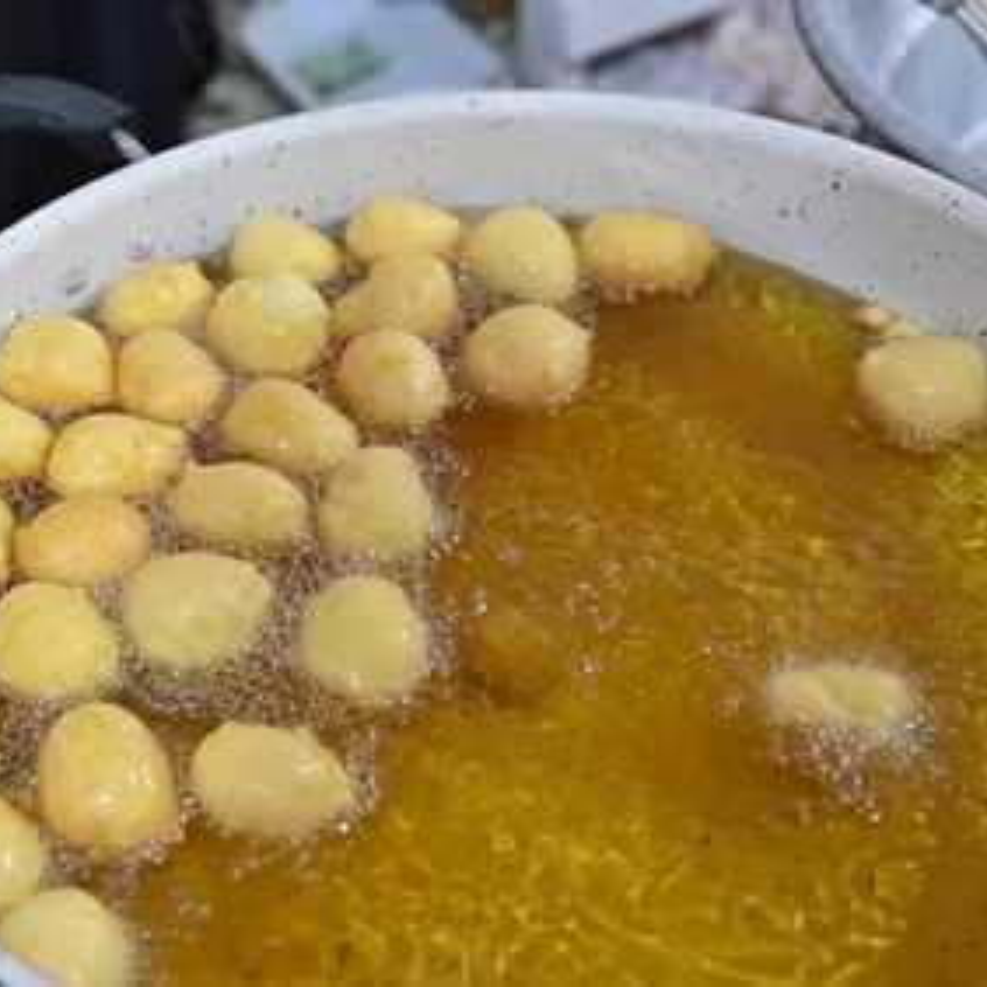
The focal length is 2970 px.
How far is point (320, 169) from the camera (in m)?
0.91
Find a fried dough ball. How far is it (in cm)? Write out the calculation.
Location: (271, 782)
Edge pixels: (190, 764), (355, 799)
Span in pixels = sqrt((355 - 190)^2 + (799 - 764)^2) = 169 px
Real span: about 4.4 cm
Depth = focal length * real span / span in pixels = 2970 * 4.4 / 169 = 77.3 cm
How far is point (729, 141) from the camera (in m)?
0.89
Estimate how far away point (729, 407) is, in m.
0.88
